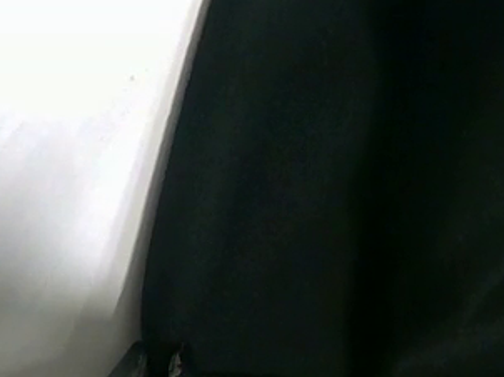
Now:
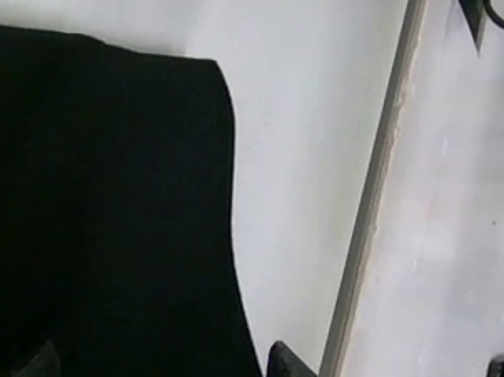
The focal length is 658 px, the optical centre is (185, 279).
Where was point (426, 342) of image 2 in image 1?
out of view
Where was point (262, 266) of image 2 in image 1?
hidden
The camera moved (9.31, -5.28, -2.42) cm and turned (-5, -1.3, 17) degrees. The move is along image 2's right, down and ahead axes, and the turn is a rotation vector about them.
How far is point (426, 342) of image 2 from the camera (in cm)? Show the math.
Match in image 1: out of view, so can't triangulate
Depth by eye: about 53.5 cm
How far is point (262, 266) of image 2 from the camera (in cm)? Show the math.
Match in image 1: hidden, so can't triangulate
Depth by eye: about 33.2 cm
